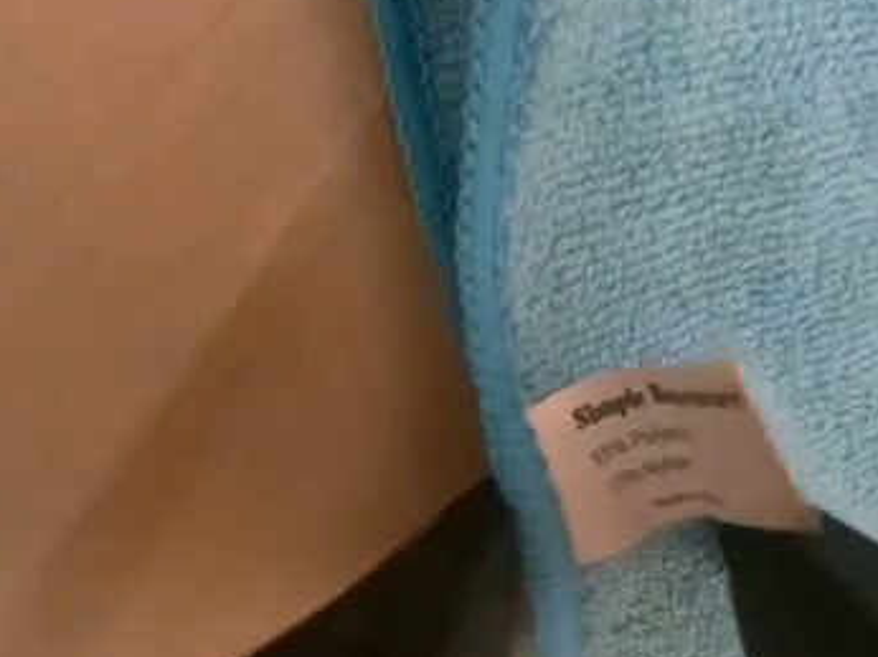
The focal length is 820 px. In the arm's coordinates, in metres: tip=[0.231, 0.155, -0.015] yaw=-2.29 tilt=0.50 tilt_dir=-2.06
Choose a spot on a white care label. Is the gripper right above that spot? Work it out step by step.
White care label: at (668, 460)
Going straight down, the gripper lands at: (638, 504)
Offset right in the image ≈ -0.007 m (measured parallel to the ground, though from here the point appears right of the landing spot)
Offset up in the image ≈ 0.013 m
Image right, in the arm's axes = (cos(yaw), sin(yaw)) = (cos(-2.29), sin(-2.29)) = (-0.659, -0.752)
Image up, in the arm's axes = (-sin(yaw), cos(yaw)) = (0.752, -0.659)
Move = offset right × image right + offset up × image up = -0.007 × (-0.659, -0.752) + 0.013 × (0.752, -0.659) = (0.014, -0.003) m
New position = tip + move = (0.231, 0.155) + (0.014, -0.003) = (0.245, 0.152) m
Length of the move = √(0.014² + (-0.003)²) = 0.014 m
Lined up (within 0.02 m)? 0.014 < 0.02, so yes
